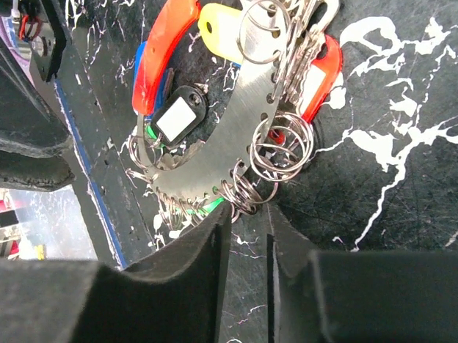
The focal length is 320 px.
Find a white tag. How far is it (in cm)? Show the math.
Location: (177, 117)
Opposite edges: (167, 110), (184, 128)
Span in pixels = √((184 − 167)² + (128 − 110)²) = 25 px
Real span ≈ 1.4 cm
Depth = focal length × real span / span in pixels = 320 × 1.4 / 25 = 17.9 cm
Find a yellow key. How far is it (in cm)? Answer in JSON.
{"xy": [219, 18], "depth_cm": 13.7}
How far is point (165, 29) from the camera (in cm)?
15.8
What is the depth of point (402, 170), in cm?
11.1
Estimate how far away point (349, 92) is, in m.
0.12
